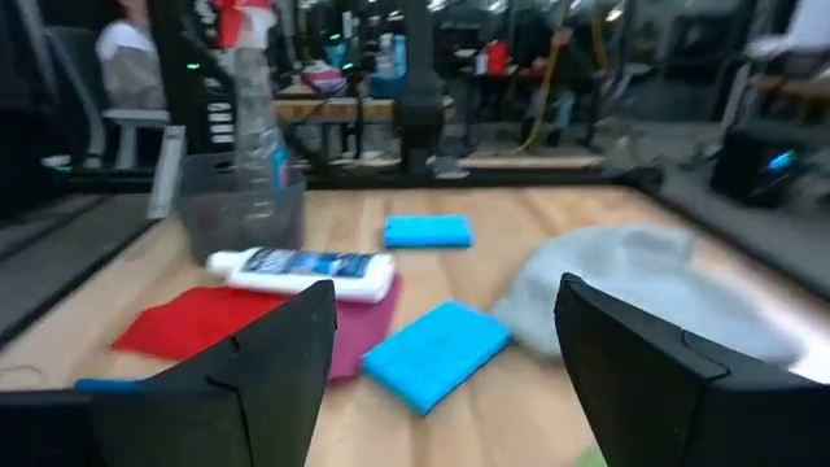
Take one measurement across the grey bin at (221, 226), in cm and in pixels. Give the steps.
Actual size ~ 14.2 cm
Opposite edges: (178, 208), (304, 208)
Size in pixels = 304 - 178 = 126 px
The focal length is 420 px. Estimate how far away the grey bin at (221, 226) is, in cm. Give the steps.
Depth = focal length * actual size / size in pixels = 420 * 14.2 / 126 = 47.3 cm
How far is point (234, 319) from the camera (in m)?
0.37
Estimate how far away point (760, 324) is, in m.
0.35
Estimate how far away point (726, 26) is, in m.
4.62
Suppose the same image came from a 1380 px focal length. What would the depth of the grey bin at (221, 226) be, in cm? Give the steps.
Depth = focal length * actual size / size in pixels = 1380 * 14.2 / 126 = 155.5 cm
